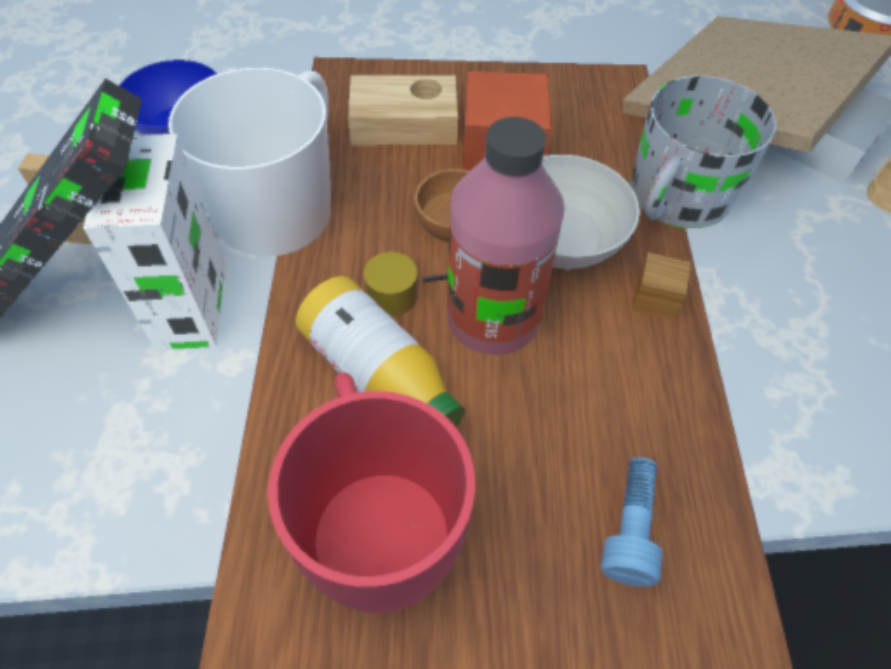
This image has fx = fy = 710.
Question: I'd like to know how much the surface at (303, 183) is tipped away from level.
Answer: Roughly 86°

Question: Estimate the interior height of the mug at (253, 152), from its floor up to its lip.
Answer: Roughly 8.7 centimeters

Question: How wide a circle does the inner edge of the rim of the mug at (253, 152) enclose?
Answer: Roughly 9.6 centimeters

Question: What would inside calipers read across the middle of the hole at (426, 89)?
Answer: Roughly 2.6 centimeters

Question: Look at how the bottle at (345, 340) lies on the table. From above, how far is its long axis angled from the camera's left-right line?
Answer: Roughly 48°

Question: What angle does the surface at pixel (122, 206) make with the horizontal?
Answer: Roughly 0°

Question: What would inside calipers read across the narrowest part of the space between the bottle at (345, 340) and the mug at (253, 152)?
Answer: Roughly 6.6 centimeters

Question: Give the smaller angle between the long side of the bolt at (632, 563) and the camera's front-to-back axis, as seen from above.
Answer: Roughly 13°

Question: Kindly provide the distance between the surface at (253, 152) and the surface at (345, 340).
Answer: Roughly 20.4 centimeters

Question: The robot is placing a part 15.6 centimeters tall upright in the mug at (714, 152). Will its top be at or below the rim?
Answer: No

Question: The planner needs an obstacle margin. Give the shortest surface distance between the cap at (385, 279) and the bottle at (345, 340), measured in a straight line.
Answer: Roughly 0.6 centimeters

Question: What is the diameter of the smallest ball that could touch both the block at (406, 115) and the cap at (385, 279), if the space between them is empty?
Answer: Roughly 13.6 centimeters

